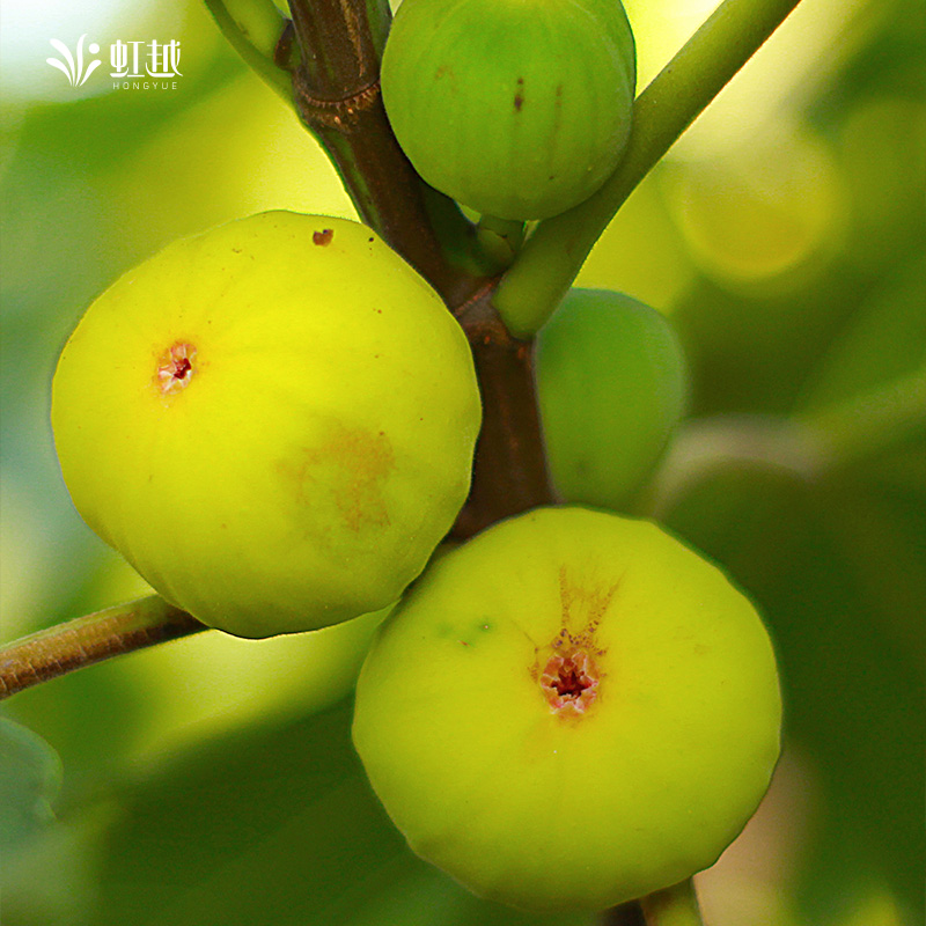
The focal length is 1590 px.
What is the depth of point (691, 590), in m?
0.204
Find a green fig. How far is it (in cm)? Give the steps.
Location: (271, 424)
Edge pixels: (56, 375), (469, 465)
Size in the image = √((469 − 56)² + (465 − 375)²) = 423 px
Actual size ≈ 5.0 cm
Distance from the camera = focal length × actual size / size in the image = 1590 × 5.0 / 423 = 18.8 cm
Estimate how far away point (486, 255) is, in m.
0.219
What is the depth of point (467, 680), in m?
0.197
